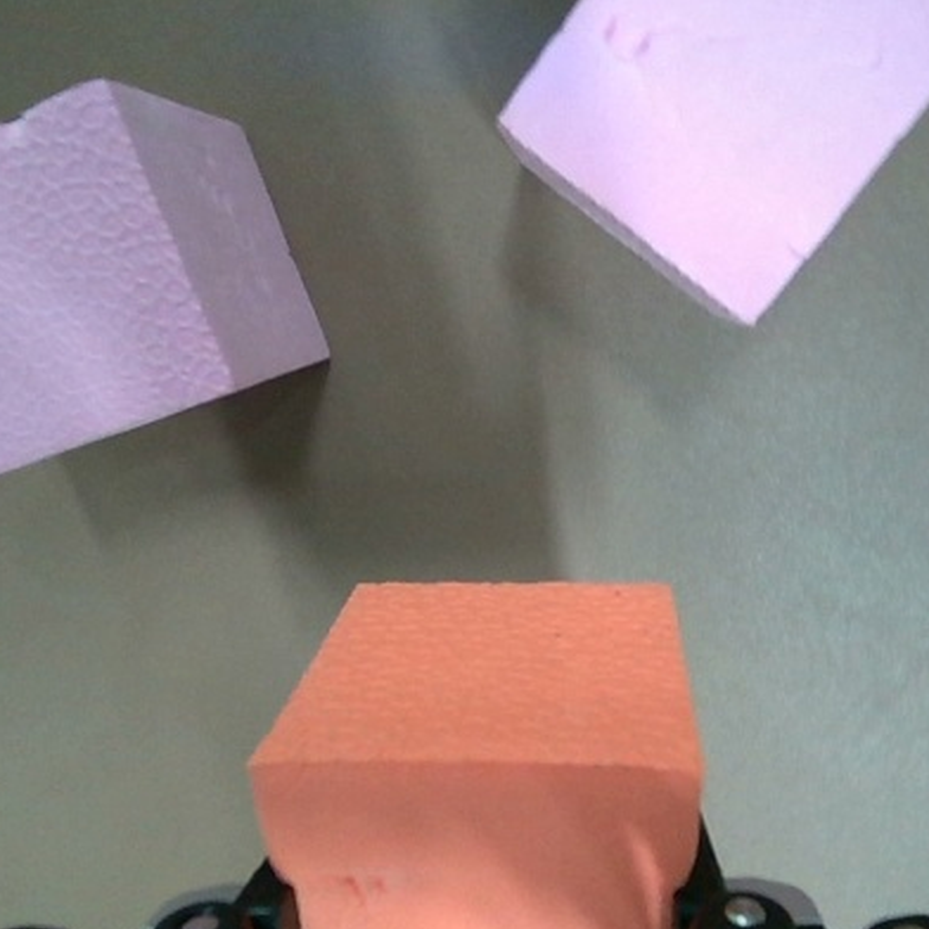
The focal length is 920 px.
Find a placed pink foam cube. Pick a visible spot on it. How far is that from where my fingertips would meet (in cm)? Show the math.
Where the fingertips would meet: pixel (502, 825), depth ≈ 16.4 cm
Placed pink foam cube: pixel (79, 268), depth ≈ 17.1 cm
Forward = object depth - fingertip depth = 17.1 - 16.4 = 0.7 cm
Right of the fingertips ≈ -8.0 cm
Down from the fingertips ≈ -10.2 cm
Distance = √(forward² + right² + down²) = √(0.7² + (-8.0)² + (-10.2)²) = 13.0 cm
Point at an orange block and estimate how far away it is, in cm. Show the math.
Position in the image: (479, 766)
Opposite edges: (261, 819), (695, 819)
Size in the image = 695 - 261 = 434 px
True size ≈ 5.7 cm
Distance = focal length × true size / size in the image = 920 × 5.7 / 434 = 12.1 cm
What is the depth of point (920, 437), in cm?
23.4
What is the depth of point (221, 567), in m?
0.249
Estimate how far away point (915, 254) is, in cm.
22.3
